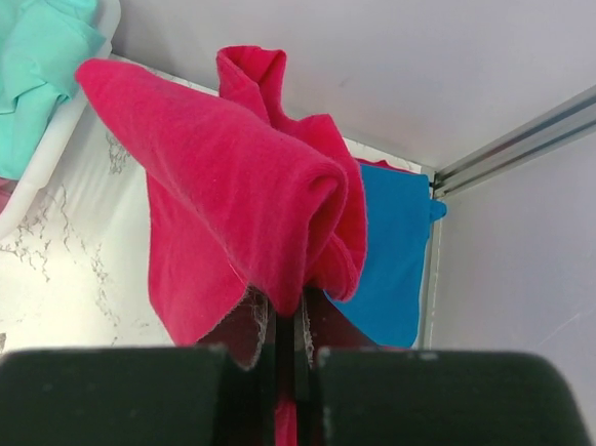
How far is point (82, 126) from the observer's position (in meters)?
0.422

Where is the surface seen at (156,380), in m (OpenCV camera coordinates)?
(-0.012, 0.013, 0.033)

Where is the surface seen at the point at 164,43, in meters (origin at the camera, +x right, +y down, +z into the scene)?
(-0.148, -0.200, 0.439)

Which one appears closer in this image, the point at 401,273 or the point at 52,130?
the point at 52,130

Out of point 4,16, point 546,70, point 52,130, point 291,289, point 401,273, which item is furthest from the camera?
point 401,273

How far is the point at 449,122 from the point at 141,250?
1.252 feet

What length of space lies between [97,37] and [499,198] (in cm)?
46.0

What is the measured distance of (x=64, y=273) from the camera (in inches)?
15.06

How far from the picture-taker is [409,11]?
34.5 cm

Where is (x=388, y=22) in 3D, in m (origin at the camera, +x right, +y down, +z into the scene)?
(0.082, -0.182, 0.360)

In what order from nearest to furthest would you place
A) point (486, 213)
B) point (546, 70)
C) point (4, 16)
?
point (4, 16), point (546, 70), point (486, 213)

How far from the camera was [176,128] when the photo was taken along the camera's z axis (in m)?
0.142

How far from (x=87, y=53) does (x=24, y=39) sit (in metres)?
0.042

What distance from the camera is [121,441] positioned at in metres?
0.030

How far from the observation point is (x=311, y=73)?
0.444 metres

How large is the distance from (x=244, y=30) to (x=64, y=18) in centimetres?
16.5

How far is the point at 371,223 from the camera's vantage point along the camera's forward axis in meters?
0.451

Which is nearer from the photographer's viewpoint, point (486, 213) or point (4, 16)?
point (4, 16)

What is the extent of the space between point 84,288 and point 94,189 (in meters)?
0.102

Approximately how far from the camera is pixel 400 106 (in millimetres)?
468

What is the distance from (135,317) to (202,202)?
31.4 centimetres

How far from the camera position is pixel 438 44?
0.373 metres

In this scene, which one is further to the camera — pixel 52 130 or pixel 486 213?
pixel 486 213
